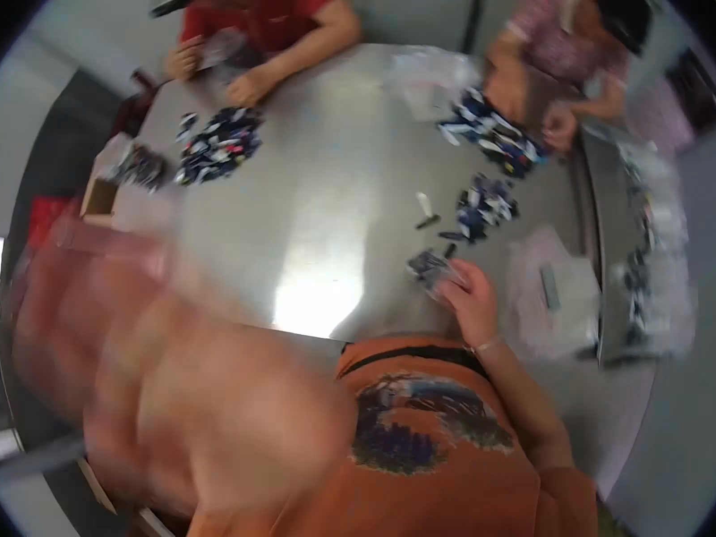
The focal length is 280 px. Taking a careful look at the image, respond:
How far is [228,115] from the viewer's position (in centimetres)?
52.7

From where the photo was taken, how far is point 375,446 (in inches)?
7.98

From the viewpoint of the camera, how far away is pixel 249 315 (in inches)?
33.85

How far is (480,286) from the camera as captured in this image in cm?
34.4

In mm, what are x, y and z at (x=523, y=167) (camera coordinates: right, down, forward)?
(329, -206, 450)

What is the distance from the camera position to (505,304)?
16.54 inches

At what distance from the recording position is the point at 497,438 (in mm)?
193

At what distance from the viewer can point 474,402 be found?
0.28 m

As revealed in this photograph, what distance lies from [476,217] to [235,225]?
2.356 ft

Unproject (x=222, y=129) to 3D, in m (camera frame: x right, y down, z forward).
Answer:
(-0.310, -0.324, 0.516)

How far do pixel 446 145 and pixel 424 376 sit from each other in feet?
1.47

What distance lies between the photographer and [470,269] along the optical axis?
1.179 feet

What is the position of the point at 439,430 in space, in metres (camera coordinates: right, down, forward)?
(0.078, 0.153, 0.220)

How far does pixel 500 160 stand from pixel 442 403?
449 mm

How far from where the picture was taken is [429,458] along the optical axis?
18.9cm
